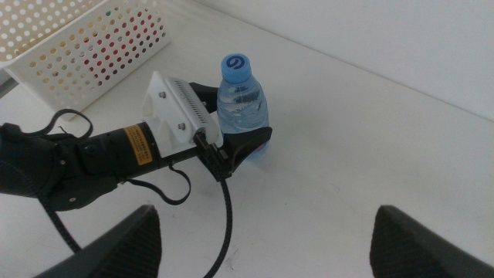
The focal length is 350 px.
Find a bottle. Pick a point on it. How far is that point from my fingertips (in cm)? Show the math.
Where the fingertips would meet: at (263, 235), depth ≈ 11.9 cm
Bottle: at (243, 104), depth ≈ 39.7 cm
Ahead = object depth - fingertip depth = 39.7 - 11.9 = 27.8 cm
Right of the fingertips ≈ -0.6 cm
Down from the fingertips ≈ -7.3 cm
Straight-line distance = √(ahead² + right² + down²) = √(27.8² + (-0.6)² + (-7.3)²) = 28.7 cm
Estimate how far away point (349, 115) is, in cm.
52.3
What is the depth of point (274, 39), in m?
0.625
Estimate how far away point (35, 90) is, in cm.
45.8
